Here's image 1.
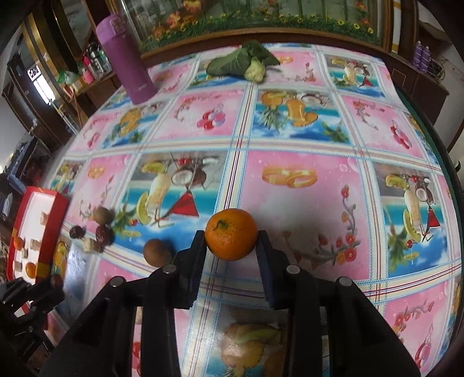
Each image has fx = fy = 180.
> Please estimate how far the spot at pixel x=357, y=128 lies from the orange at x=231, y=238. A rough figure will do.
0.22 m
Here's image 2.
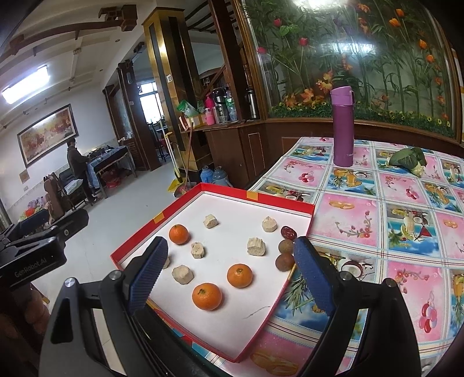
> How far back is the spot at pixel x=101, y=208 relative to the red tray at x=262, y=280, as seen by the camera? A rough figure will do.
2.28 m
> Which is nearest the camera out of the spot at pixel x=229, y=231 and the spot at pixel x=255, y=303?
the spot at pixel x=255, y=303
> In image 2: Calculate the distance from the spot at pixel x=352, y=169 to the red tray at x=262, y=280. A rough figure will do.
0.39 m
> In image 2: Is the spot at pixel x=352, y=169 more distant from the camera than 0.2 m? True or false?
true
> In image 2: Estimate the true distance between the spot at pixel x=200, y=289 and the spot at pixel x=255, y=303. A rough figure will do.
0.07 m
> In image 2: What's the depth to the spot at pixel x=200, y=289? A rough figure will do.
0.18 m
